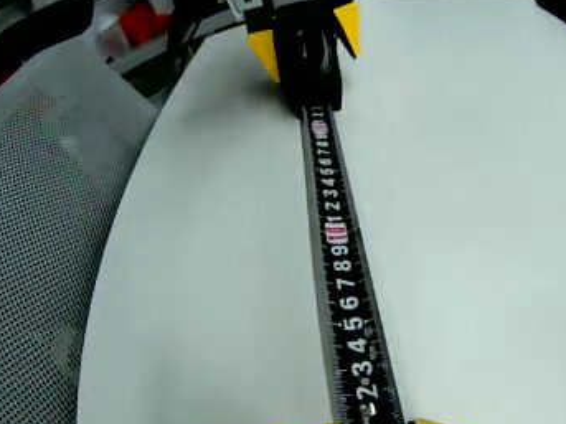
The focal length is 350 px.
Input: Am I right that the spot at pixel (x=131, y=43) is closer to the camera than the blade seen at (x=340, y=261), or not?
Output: no
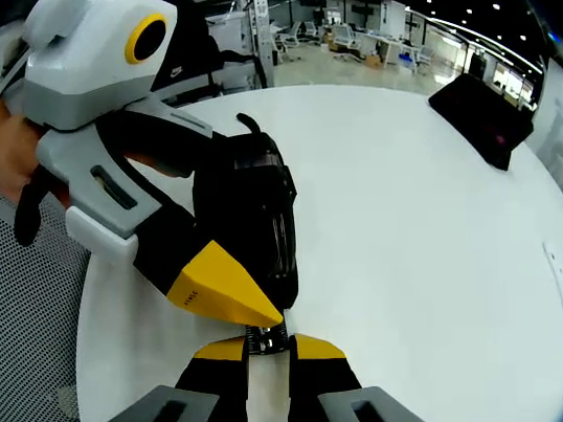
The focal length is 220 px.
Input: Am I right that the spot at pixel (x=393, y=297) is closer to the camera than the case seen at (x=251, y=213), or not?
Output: no
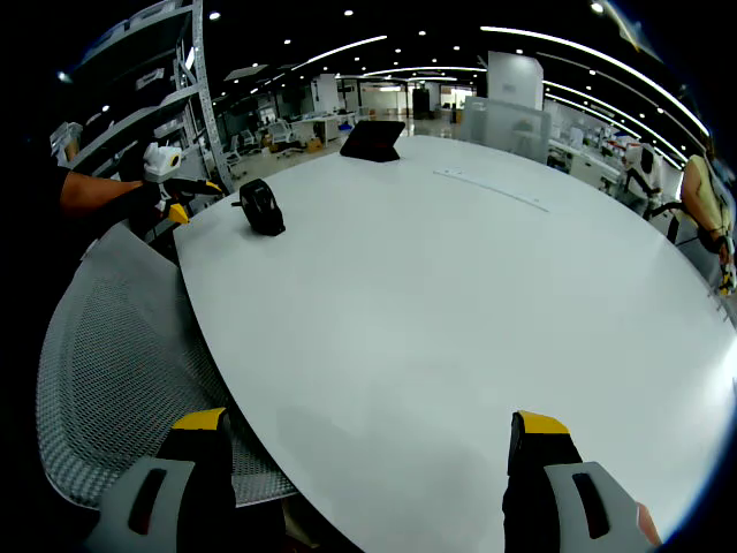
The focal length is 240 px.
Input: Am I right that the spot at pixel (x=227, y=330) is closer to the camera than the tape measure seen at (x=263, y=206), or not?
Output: yes
